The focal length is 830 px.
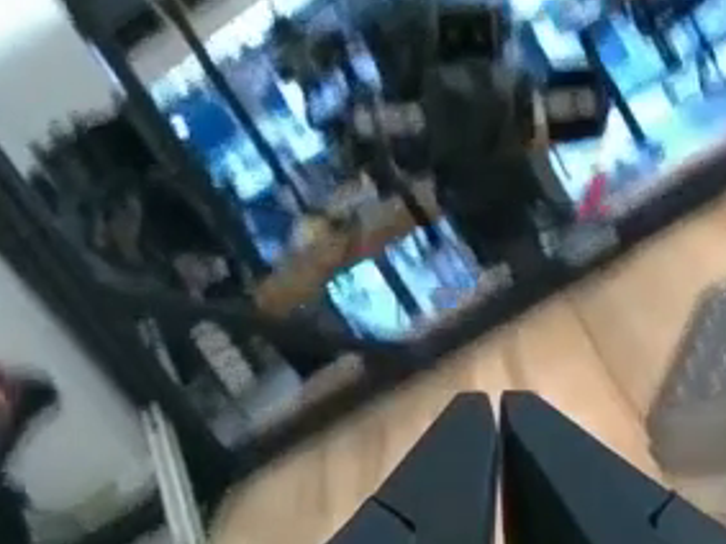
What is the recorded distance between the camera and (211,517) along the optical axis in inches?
29.22

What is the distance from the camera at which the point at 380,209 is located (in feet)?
6.004

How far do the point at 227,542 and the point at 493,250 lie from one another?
13.15 inches

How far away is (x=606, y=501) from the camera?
72mm

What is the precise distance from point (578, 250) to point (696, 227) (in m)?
0.100

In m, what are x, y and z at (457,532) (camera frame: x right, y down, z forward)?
(0.008, 0.021, 0.067)

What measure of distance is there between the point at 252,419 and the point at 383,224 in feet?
3.301

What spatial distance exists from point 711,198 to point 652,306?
173 millimetres

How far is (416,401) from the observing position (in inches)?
27.39

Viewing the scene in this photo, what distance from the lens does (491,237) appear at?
0.735m

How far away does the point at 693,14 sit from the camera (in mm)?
3846

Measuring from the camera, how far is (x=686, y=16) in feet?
12.629

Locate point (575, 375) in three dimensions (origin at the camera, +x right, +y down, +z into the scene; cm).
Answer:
(14.8, 7.1, 56.2)

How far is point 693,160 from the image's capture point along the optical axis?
2.467ft

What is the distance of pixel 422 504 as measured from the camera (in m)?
0.072

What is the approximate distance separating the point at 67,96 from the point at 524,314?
11.084 feet

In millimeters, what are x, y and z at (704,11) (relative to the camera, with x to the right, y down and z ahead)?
(1619, -1230, 3843)
